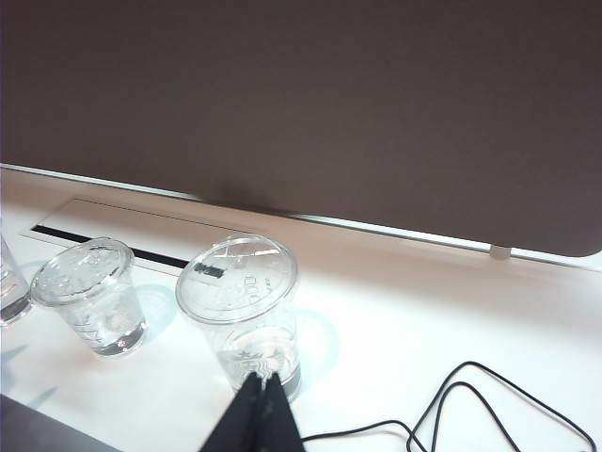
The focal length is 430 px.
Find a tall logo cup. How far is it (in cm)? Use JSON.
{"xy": [242, 316], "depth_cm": 30.2}
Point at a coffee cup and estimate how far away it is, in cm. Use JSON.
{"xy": [92, 306], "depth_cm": 41.1}
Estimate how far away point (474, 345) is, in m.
0.426
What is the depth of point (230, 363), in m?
0.342
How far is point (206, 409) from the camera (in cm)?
40.6
